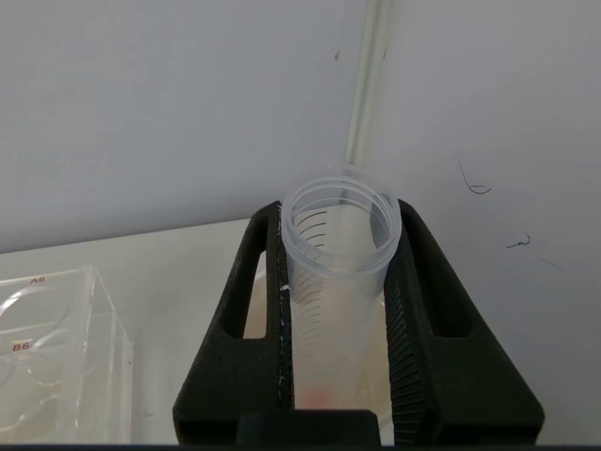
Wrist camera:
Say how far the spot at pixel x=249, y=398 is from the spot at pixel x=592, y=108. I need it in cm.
approx. 15.4 centimetres
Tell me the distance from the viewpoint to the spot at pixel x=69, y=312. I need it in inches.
approx. 8.0 inches
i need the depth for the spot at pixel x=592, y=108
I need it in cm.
approx. 14.5 centimetres
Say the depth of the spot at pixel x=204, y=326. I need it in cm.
approx. 26.1 centimetres
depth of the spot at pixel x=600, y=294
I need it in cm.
approx. 15.3 centimetres
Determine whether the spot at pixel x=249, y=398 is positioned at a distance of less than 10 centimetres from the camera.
yes
